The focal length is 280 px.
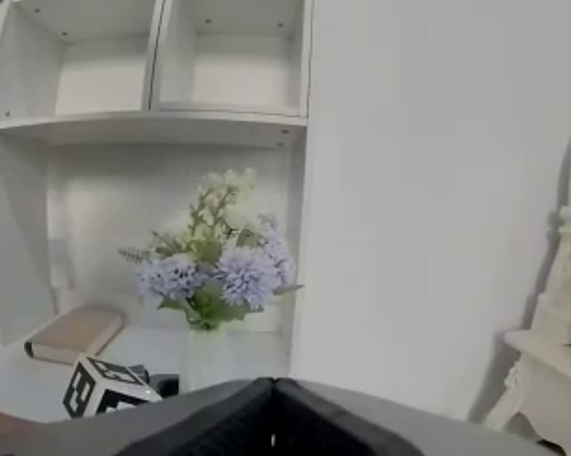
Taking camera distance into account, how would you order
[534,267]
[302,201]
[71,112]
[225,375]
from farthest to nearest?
[534,267], [71,112], [302,201], [225,375]

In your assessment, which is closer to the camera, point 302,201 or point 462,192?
point 302,201

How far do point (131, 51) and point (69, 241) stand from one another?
563 millimetres

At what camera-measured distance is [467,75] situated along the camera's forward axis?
72.9cm

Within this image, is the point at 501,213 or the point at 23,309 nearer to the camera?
the point at 23,309

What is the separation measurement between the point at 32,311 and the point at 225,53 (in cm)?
87.4

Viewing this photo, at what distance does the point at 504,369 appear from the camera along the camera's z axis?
34.18 inches

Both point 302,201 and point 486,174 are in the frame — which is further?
point 486,174

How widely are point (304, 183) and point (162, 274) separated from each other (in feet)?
1.069

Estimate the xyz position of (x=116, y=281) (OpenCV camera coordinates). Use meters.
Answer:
(-0.490, 0.151, 0.727)

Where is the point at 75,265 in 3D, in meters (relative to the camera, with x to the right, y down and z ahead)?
(-0.620, 0.101, 0.707)

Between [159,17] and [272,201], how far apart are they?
49.7 centimetres

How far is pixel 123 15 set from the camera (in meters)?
0.548

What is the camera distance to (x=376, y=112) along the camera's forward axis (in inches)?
28.26

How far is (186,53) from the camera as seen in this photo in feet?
1.914

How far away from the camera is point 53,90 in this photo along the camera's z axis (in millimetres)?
613

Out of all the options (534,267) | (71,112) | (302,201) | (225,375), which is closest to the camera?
(225,375)

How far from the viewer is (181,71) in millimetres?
567

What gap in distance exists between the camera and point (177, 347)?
0.658 meters

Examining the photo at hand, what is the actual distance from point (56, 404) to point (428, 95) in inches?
44.89

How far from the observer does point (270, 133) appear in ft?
1.864

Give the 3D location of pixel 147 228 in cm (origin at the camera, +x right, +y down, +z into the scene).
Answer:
(-37.7, -0.4, 72.3)

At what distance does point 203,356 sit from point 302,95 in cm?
44.7
